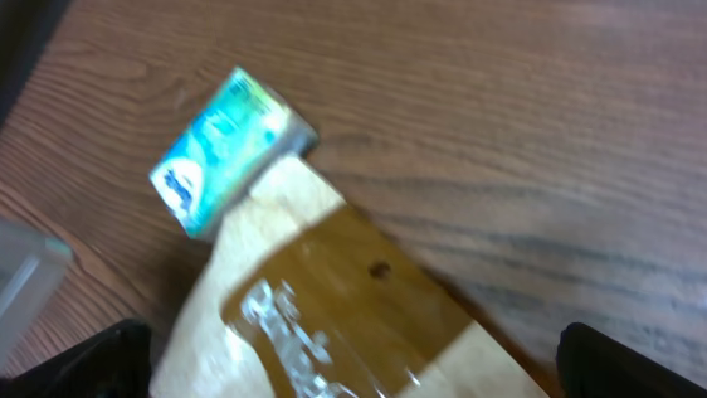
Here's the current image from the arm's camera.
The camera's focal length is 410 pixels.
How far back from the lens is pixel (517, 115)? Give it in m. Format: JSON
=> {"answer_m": 0.165}
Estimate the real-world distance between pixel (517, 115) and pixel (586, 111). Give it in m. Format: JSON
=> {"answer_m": 0.025}
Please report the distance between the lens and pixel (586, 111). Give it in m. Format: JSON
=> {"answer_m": 0.154}
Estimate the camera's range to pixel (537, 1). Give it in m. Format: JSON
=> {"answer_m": 0.174}
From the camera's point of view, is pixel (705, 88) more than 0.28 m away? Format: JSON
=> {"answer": false}
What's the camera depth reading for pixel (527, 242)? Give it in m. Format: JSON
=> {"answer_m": 0.151}
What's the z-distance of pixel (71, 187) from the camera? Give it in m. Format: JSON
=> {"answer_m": 0.281}
